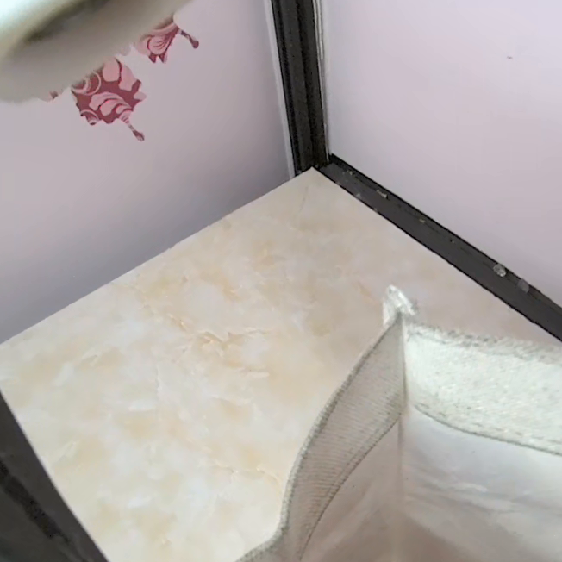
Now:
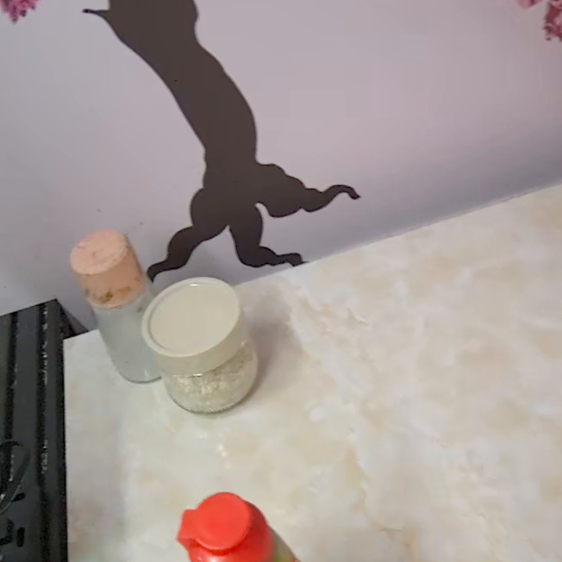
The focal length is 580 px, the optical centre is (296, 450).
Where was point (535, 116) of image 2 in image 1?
[117, 194]
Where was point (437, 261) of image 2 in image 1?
[39, 363]
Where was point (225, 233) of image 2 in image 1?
out of view
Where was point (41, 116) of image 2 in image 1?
out of view
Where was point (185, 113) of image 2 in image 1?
out of view
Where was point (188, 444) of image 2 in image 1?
out of view
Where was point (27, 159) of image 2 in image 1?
out of view
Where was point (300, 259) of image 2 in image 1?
out of view
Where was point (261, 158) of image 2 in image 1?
out of view
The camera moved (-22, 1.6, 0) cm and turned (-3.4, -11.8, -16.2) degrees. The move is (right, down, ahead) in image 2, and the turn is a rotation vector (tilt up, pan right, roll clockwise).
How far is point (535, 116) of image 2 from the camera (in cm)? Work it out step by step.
Same point in image 1: (117, 194)
Lens distortion: small, but non-square pixels can throw off triangulation
Depth ≈ 57.4 cm
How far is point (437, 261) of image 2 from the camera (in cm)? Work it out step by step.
Same point in image 1: (39, 363)
Lens distortion: small, but non-square pixels can throw off triangulation
Depth ≈ 54.3 cm
